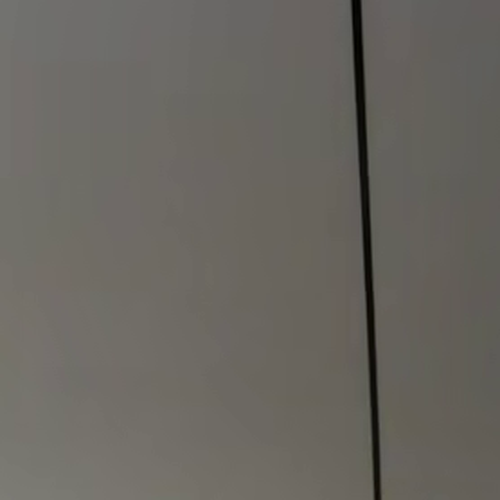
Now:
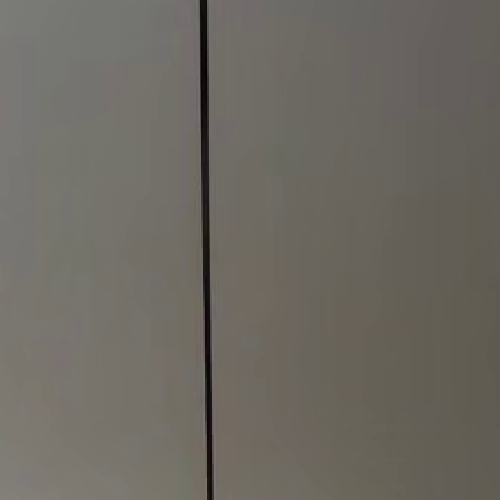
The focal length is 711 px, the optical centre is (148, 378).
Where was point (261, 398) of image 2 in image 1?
[436, 389]
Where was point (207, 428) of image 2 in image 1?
[366, 426]
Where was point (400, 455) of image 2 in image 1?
out of view
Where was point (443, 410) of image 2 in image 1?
out of view
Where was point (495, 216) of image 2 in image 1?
out of view
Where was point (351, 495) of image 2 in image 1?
out of view
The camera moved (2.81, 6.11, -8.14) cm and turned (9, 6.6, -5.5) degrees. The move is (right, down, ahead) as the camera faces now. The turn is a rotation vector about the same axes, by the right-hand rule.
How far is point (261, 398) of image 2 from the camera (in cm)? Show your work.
Same point in image 1: (436, 389)
Lens distortion: small
Without the rotation = (436, 389) rotated by (-9, -6.6, 5.5) degrees = (341, 523)
Shift in y = 523 - 398 = 125 px
Pixels from centre = 523 - 378 = 145 px
Depth = (focal length * move down - pixels from centre * move ahead) / shift = (711 * 6.11 - 145 * (-8.14)) / 125 = (4344.21 - (-1180.3)) / 125 = 5524.51 / 125 = 44.2 cm
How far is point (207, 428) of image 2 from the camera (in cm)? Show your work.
Same point in image 1: (366, 426)
Lens distortion: small
Without the rotation = (366, 426) rotated by (-9, -6.6, 5.5) degrees = (272, 554)
Shift in y = 554 - 428 = 126 px
Pixels from centre = 554 - 378 = 176 px
Depth = (focal length * move down - pixels from centre * move ahead) / shift = (711 * 6.11 - 176 * (-8.14)) / 126 = (4344.21 - (-1432.64)) / 126 = 5776.85 / 126 = 45.8 cm
